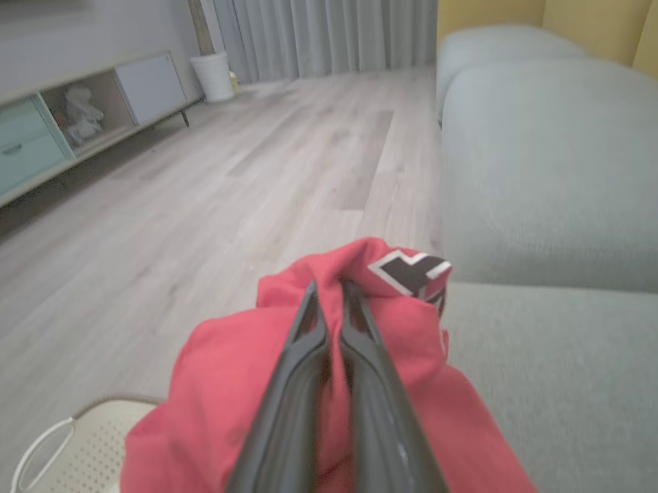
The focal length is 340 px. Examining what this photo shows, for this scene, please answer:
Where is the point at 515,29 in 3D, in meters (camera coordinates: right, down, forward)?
(1.034, -1.212, 1.857)

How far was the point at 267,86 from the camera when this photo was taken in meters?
3.38

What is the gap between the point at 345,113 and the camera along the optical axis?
2.22m

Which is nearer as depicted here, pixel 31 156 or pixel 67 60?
pixel 31 156

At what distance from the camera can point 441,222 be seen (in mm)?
1073

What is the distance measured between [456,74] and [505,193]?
1010 mm

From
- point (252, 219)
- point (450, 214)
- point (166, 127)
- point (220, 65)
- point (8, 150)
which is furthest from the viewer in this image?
point (220, 65)

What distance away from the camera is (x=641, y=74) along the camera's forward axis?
87.9cm

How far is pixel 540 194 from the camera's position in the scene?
0.48m

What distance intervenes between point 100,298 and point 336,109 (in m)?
1.88

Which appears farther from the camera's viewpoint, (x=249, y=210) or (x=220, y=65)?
(x=220, y=65)

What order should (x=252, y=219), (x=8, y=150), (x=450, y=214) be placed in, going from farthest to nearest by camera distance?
(x=8, y=150) → (x=252, y=219) → (x=450, y=214)

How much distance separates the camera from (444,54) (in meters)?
1.80

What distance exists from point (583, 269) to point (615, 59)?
1301 millimetres

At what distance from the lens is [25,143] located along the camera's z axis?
1459mm

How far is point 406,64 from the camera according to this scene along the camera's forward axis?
3.22m

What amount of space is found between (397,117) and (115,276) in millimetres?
1670

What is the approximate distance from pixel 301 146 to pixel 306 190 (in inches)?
20.76

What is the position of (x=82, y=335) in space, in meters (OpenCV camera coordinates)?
(-0.681, 0.247, 0.900)

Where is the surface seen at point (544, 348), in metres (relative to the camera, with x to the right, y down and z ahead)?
(0.171, 0.081, 0.258)

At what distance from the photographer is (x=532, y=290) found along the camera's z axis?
0.33 metres

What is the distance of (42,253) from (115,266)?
433mm

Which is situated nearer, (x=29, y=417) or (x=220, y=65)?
(x=29, y=417)
